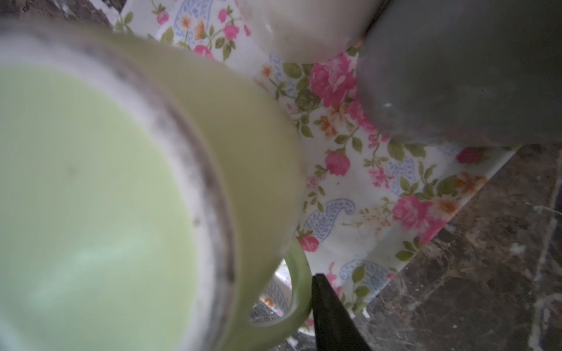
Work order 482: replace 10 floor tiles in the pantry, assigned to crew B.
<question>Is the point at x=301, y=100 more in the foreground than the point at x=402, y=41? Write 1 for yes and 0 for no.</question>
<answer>0</answer>
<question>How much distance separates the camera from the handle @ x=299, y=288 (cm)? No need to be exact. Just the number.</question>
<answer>8</answer>
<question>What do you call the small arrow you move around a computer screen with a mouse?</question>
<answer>The cursor, or pointer</answer>
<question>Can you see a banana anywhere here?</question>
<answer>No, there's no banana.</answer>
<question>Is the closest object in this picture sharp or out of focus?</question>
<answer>It's out of focus, with soft, blurry edges.</answer>
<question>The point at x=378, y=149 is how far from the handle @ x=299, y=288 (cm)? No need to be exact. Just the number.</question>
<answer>9</answer>
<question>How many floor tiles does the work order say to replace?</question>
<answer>The work order says to replace 10 floor tiles.</answer>
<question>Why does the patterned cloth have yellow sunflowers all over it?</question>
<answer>It doesn't; the cloth is printed mostly with pink flowers and green leaves.</answer>
